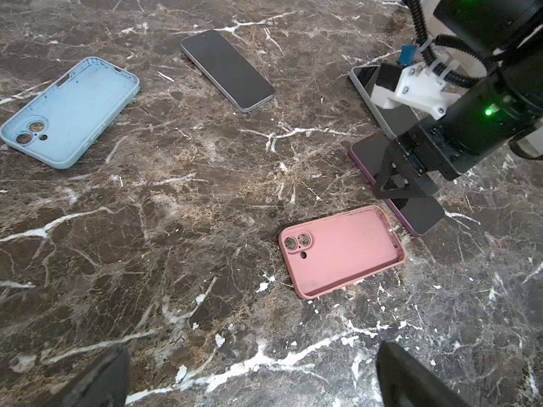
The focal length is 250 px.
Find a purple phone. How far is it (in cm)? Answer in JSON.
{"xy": [418, 212], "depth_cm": 33.9}
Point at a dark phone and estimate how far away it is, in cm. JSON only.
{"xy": [223, 65], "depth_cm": 36.8}
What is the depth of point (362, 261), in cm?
29.2
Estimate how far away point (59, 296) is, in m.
0.21
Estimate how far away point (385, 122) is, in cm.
39.2
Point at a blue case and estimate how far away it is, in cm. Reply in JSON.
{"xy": [55, 128], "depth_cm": 27.4}
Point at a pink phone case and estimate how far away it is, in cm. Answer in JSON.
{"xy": [339, 249], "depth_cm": 29.1}
